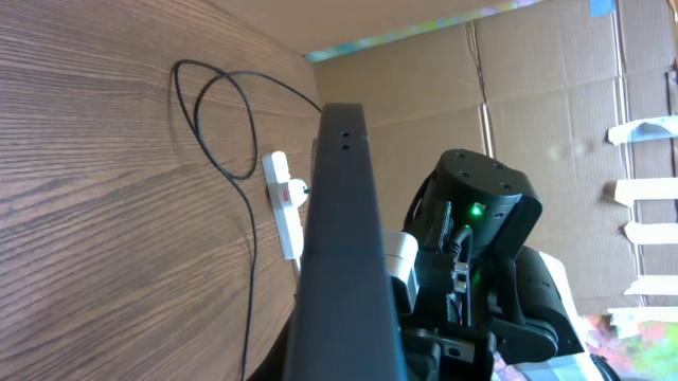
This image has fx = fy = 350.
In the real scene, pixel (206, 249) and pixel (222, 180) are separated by 11.1 centimetres, point to point.
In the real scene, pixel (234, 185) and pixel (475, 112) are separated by 66.5 centimetres, point to point.
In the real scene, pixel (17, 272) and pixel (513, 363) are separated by 37.4 centimetres, point to point.
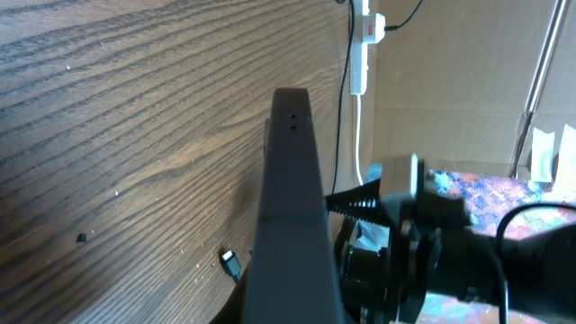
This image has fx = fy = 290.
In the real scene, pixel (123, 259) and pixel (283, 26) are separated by 24.8 centimetres, point to point.
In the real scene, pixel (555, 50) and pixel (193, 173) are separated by 98.9 centimetres, point to point.
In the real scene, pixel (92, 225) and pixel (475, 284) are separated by 26.8 centimetres, point to point.
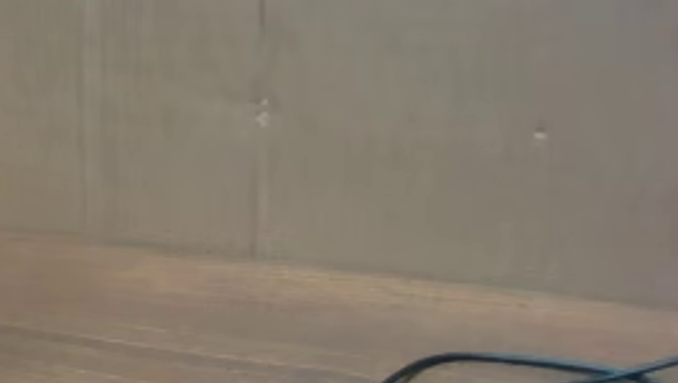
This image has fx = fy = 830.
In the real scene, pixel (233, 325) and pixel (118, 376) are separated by 9.5 centimetres, point to point.
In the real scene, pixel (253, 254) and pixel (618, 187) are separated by 25.9 centimetres, point to point.
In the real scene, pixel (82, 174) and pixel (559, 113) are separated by 35.9 centimetres, point to point.
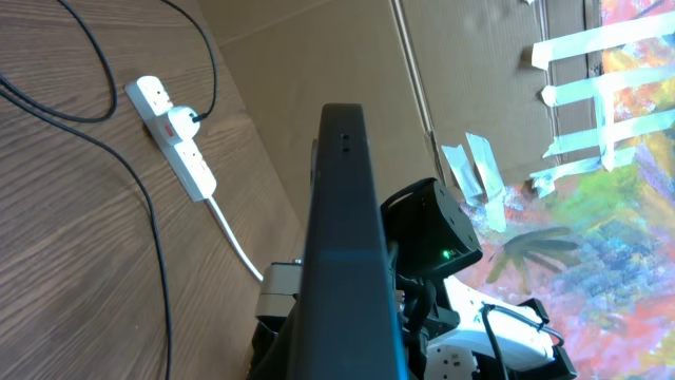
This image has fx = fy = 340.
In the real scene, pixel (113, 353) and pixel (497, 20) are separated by 93.6 centimetres, point to point.
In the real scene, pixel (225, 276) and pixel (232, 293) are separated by 3.5 centimetres, point to point.
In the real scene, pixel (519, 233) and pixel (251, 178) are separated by 80.5 centimetres, point to point.
